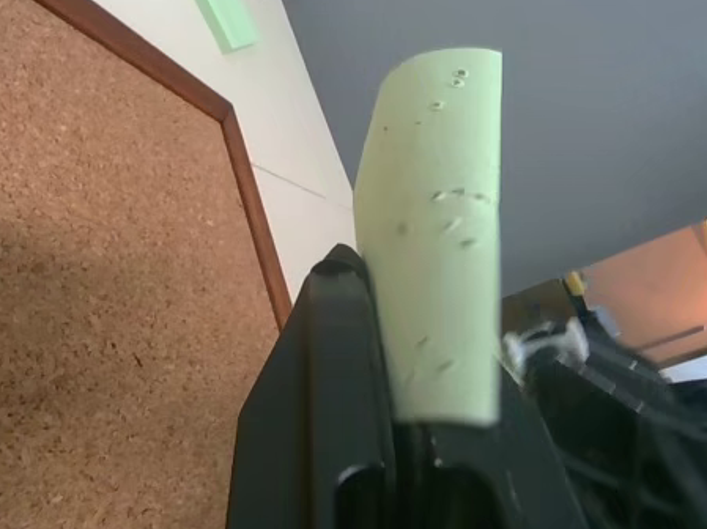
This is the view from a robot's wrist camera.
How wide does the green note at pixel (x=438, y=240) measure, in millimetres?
19 mm.

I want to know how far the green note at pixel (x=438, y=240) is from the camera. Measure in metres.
0.074 m.

